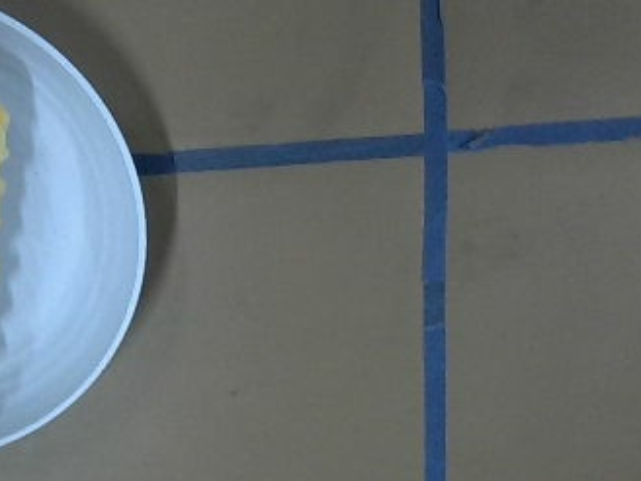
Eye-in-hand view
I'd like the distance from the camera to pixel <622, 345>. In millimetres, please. 436 mm
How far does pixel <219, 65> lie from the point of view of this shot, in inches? 15.0 in
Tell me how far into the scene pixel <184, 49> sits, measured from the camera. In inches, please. 14.8 in
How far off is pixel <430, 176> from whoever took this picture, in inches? 15.9 in
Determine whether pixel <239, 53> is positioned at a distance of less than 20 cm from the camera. no
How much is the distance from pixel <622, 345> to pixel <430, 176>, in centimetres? 12.3 cm
